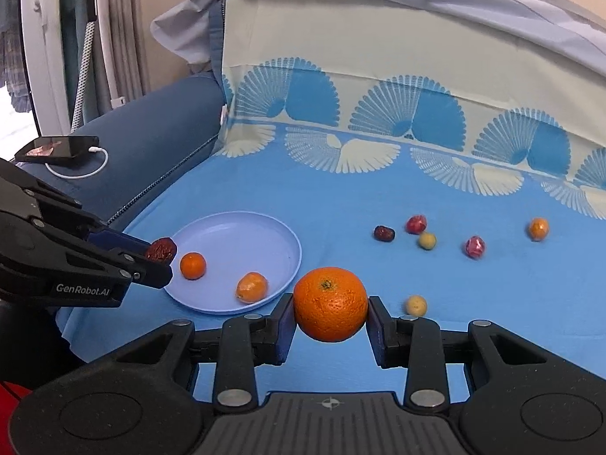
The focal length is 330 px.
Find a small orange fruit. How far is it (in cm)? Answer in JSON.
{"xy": [330, 300], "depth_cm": 12.7}
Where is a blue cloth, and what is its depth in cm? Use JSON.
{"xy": [596, 294], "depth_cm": 38.8}
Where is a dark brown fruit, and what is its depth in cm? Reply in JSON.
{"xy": [382, 233], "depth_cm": 49.2}
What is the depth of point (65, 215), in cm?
16.3
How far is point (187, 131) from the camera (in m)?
0.629
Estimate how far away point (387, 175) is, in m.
0.659
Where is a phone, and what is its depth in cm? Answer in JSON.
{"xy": [58, 149], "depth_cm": 36.7}
